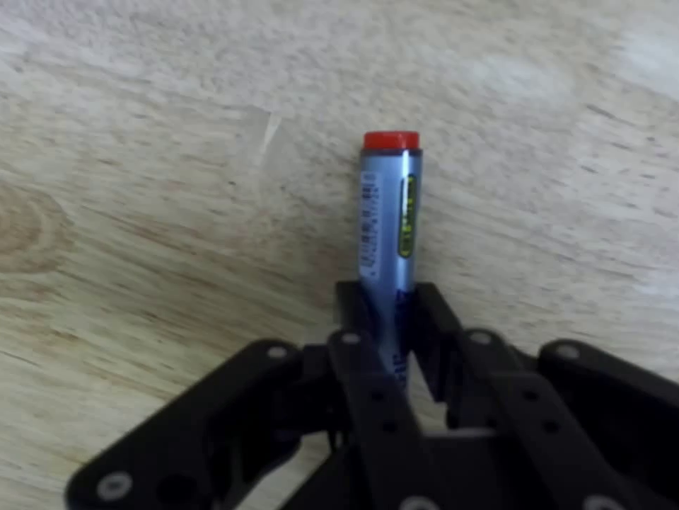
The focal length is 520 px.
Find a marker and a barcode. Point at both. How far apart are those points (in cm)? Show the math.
Marker: at (392, 153), depth: about 15.2 cm
Barcode: at (369, 211), depth: about 15.8 cm
Offset across the image: about 1.7 cm
Depth offset = 15.8 - 15.2 = 0.6 cm
Total distance = sqrt(offset across the image^2 + depth offset^2) = sqrt(1.7^2 + 0.6^2) = 1.8 cm
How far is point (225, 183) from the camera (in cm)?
17.9
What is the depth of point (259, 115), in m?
0.175
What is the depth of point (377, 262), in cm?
15.9
